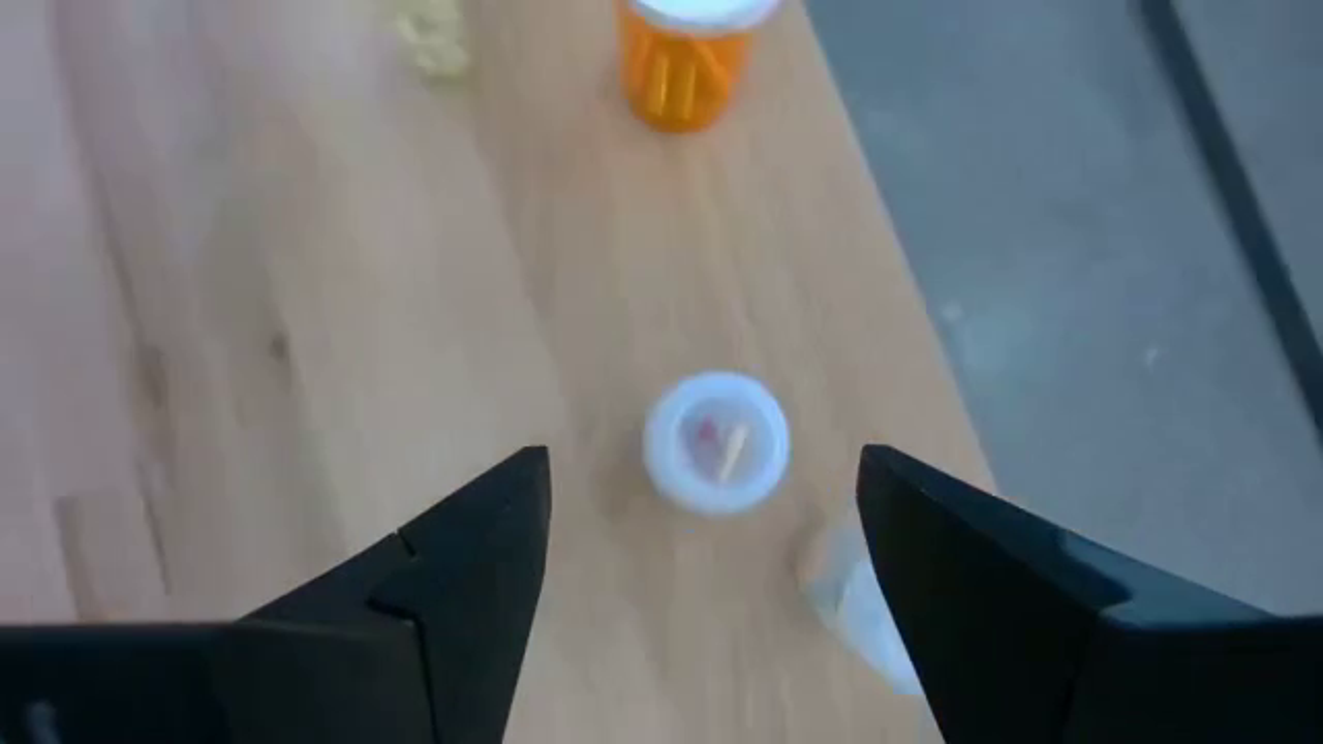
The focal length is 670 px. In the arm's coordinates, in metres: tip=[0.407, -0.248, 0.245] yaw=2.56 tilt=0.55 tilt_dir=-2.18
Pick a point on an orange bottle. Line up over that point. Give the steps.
Orange bottle: pixel (683, 34)
Where the gripper would land: (696, 482)
Offset right in the picture ≈ -0.005 m
Offset up in the picture ≈ 0.106 m
Picture right, in the arm's axes = (cos(yaw), sin(yaw)) = (cos(2.56), sin(2.56)) = (-0.836, 0.549)
Picture up, in the arm's axes = (-sin(yaw), cos(yaw)) = (-0.549, -0.836)
Move = offset right * picture right + offset up * picture up = -0.005 * (-0.836, 0.549) + 0.106 * (-0.549, -0.836) = (-0.054, -0.091) m
New position = tip + move = (0.407, -0.248) + (-0.054, -0.091) = (0.353, -0.339) m
Distance to move = sqrt((-0.054)^2 + (-0.091)^2) = 0.106 m
Lined up before the move (within 0.02 m)? 0.106 >= 0.02, so no
